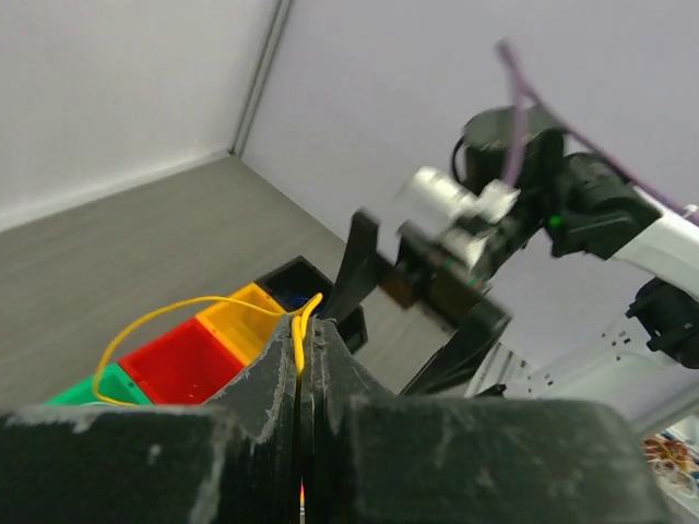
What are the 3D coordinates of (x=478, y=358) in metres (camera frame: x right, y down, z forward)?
(0.095, 0.071, 0.355)

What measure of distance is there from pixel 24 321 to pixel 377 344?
550mm

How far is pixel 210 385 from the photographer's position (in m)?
0.641

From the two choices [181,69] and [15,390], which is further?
[181,69]

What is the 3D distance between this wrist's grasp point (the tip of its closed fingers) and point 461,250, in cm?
20.3

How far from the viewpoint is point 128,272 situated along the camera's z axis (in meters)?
0.727

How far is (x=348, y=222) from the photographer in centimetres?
106.3

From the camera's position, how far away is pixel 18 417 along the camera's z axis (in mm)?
31

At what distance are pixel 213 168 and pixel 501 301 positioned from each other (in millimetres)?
671

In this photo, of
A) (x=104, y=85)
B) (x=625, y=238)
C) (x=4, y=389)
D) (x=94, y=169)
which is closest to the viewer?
(x=625, y=238)

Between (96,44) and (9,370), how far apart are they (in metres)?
0.470

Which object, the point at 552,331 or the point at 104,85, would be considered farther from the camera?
the point at 552,331

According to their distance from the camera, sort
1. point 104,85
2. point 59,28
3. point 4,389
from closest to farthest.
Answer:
1. point 4,389
2. point 59,28
3. point 104,85

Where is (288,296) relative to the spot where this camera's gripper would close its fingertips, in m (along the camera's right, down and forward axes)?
(-0.093, 0.041, 0.666)

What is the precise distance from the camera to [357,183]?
3.319 ft

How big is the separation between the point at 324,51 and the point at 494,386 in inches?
27.82

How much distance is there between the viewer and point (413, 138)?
917mm

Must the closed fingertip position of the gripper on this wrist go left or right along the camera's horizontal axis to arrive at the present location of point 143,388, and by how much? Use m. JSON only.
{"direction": "left", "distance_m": 0.224}

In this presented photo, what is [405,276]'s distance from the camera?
0.388m

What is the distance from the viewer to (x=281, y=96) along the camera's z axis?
1021 mm

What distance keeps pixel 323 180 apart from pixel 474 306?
2.500 feet

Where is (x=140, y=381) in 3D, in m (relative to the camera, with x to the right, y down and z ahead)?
(-0.243, 0.139, 0.530)

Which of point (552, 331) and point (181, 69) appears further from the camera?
point (552, 331)

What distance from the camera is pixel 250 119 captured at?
107.5 centimetres

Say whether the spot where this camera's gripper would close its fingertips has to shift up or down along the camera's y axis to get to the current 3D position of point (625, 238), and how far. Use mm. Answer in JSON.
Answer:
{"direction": "up", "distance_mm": 37}

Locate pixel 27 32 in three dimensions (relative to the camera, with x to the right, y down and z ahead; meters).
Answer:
(-0.413, -0.295, 0.571)

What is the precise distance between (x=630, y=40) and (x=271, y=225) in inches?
26.42
